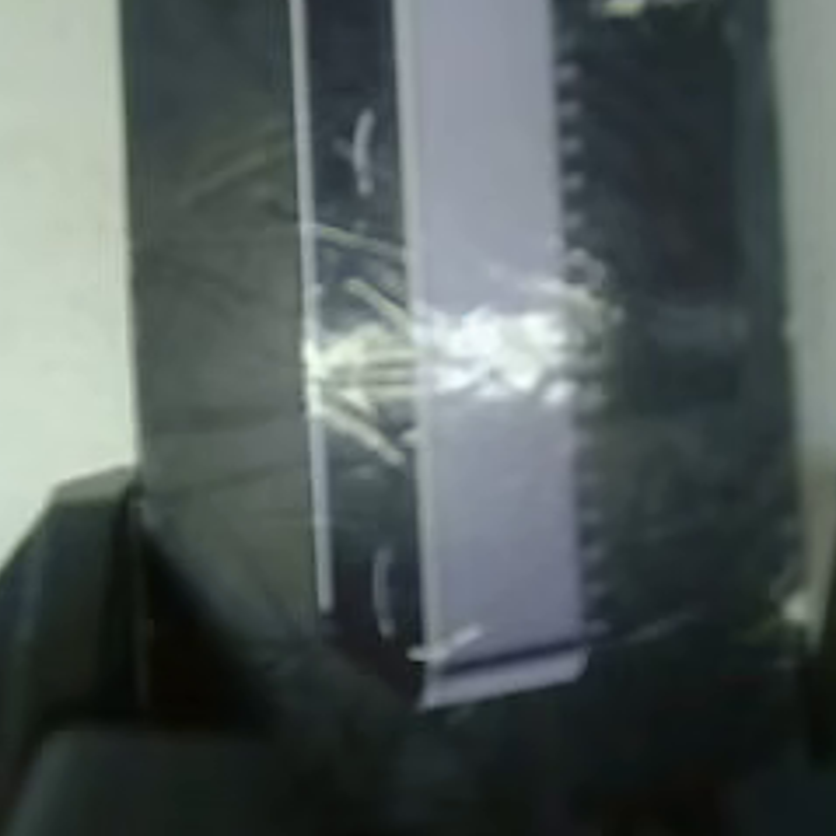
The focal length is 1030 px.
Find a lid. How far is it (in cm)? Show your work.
Pixel: (491, 218)
Endpoints: (136, 271), (782, 248)
Size in pixels = sqrt((782 - 136)**2 + (271 - 248)**2) = 646 px
Real size ~ 5.5 cm
Depth = focal length * real size / size in pixels = 1030 * 5.5 / 646 = 8.8 cm
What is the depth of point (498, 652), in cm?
8.3
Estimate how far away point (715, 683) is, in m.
0.082
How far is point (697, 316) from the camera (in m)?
0.084
